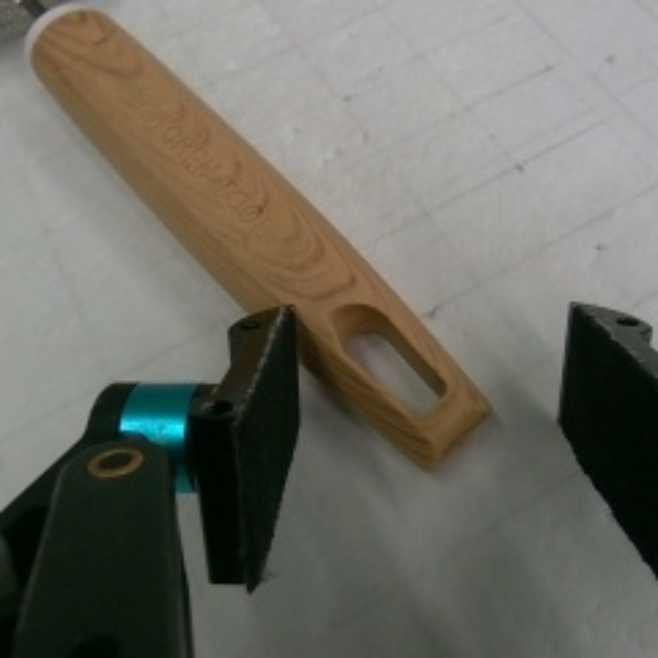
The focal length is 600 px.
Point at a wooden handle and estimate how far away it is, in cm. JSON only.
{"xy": [259, 237], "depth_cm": 10.7}
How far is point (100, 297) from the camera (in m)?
0.121
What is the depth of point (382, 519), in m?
0.102
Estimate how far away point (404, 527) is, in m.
0.101
